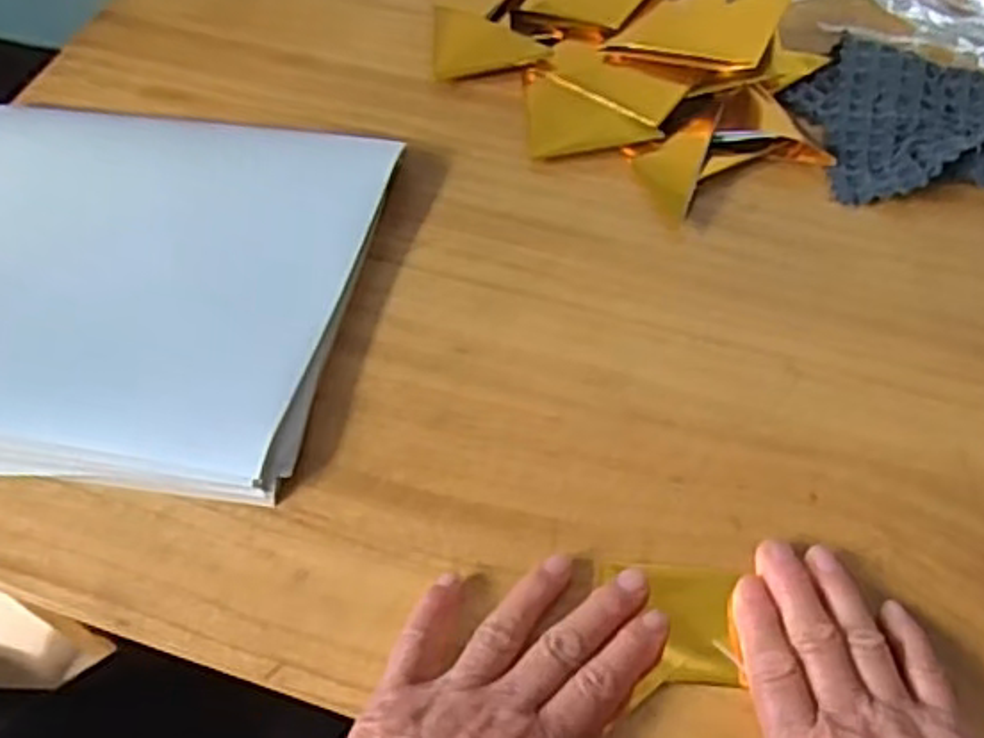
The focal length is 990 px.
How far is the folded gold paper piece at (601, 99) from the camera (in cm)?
59.0
